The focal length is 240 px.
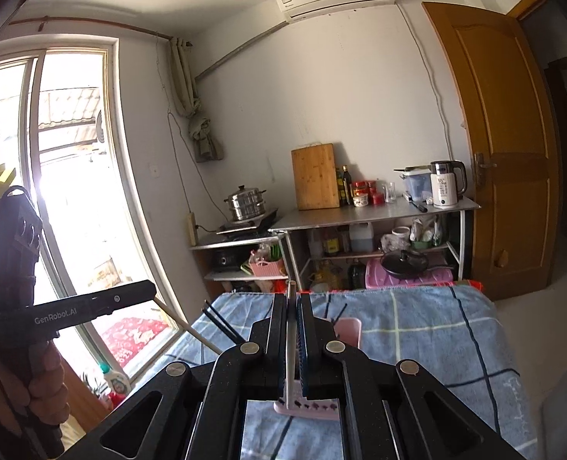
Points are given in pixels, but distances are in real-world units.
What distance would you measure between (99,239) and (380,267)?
10.942 ft

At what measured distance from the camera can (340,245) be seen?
162.6 cm

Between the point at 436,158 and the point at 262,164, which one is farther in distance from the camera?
the point at 262,164

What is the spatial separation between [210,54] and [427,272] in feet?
7.648

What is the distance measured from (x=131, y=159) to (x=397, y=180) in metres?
1.746

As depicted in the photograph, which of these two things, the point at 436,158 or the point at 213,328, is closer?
the point at 213,328

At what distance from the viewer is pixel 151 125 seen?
1.344 meters

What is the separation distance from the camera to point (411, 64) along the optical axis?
3.762 ft

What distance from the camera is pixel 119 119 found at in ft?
3.747

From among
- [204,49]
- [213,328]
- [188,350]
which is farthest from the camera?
[204,49]

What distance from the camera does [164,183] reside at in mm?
1457

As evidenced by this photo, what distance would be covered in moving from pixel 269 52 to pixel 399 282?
1859 mm

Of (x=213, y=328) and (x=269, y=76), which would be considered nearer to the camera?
(x=213, y=328)

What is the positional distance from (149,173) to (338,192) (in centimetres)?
127.9

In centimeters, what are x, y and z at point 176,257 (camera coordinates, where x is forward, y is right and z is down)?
(151.3, -73.5, 18.0)

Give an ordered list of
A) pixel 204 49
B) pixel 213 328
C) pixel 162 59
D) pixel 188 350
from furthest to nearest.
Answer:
pixel 204 49
pixel 162 59
pixel 213 328
pixel 188 350

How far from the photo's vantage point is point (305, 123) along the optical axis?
5.146 ft

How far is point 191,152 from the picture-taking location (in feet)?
5.537

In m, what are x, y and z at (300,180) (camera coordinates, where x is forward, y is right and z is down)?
(1.662, 0.121, -0.350)

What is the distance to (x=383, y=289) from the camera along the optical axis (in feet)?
1.869

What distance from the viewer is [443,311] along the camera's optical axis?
42.0 cm

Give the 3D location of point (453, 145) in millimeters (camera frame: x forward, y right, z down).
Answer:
(1229, 1140, -594)

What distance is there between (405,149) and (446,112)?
0.436 meters
